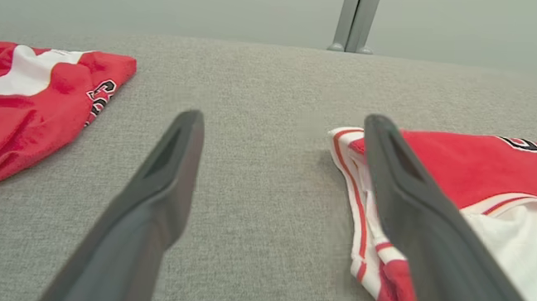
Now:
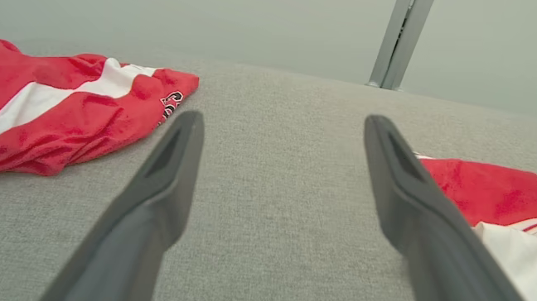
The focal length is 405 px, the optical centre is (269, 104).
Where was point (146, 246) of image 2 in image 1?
on the gripper
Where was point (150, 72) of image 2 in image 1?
[75, 58]
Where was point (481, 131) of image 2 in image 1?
[458, 93]
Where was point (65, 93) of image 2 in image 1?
out of view
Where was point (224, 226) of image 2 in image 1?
[174, 251]
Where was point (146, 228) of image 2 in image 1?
on the gripper
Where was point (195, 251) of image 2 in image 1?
hidden
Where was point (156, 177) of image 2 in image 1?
on the gripper
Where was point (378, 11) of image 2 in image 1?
out of view
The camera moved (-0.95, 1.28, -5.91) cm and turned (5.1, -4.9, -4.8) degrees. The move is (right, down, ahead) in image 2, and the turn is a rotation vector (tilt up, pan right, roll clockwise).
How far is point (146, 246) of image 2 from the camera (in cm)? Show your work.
Same point in image 1: it moves with the camera, so can't triangulate
Depth by eye ≈ 7.1 cm
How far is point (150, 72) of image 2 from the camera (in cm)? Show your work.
Same point in image 1: (75, 58)
Lens distortion: small
Corrected for the turn = (75, 58) rotated by (-5.1, 4.9, 4.8) degrees = (120, 81)
Shift in x = 120 - 150 = -30 px
Pixels from centre = 120 - 269 = -149 px
Depth = (focal length · move right - pixels from centre · move ahead) / shift = (405 · (-0.95) - (-149) · (-5.91)) / (-30) = (-384.75 - 880.59) / (-30) = -1265.34 / (-30) = 42.2 cm
